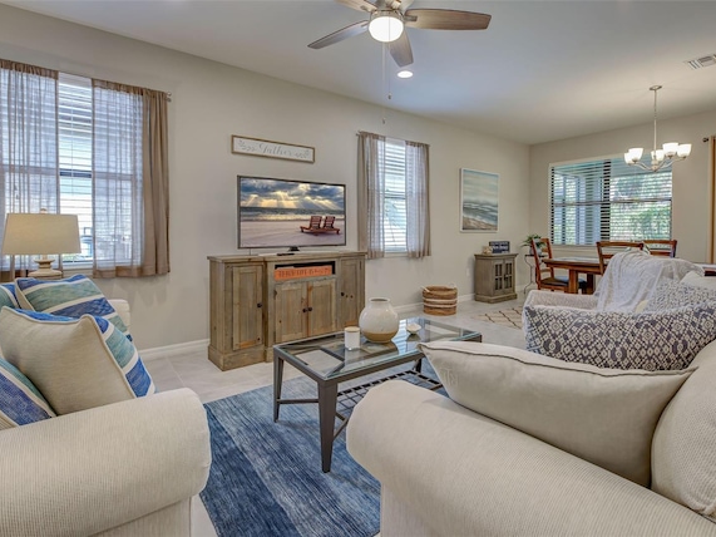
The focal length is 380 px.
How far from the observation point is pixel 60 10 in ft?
9.23

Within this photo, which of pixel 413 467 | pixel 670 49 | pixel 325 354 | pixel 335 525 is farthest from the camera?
pixel 670 49

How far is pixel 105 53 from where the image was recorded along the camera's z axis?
10.2ft

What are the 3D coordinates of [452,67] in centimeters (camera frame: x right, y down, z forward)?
(90, -192, 359)

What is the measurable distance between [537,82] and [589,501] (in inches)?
170

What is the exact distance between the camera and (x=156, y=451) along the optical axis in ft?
2.75

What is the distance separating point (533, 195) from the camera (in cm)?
679

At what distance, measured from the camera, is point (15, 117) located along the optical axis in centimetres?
275

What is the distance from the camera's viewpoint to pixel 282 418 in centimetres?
222

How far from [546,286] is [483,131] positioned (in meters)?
2.65

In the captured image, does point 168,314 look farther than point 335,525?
Yes

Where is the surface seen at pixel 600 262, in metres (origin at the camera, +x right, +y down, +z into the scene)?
(2.64, -0.06, 4.03)

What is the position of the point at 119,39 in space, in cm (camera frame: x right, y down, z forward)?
(-191, -184, 315)

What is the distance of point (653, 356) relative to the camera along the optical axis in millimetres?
833

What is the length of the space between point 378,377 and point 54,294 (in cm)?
194

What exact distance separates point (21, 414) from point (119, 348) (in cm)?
25

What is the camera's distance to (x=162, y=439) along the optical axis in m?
0.86

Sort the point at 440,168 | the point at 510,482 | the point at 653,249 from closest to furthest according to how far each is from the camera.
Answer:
the point at 510,482, the point at 653,249, the point at 440,168

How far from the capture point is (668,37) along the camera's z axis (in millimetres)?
2972

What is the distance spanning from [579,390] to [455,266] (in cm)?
512

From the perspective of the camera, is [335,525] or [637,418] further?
[335,525]

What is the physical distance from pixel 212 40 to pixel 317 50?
2.81 feet

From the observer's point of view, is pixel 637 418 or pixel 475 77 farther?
pixel 475 77
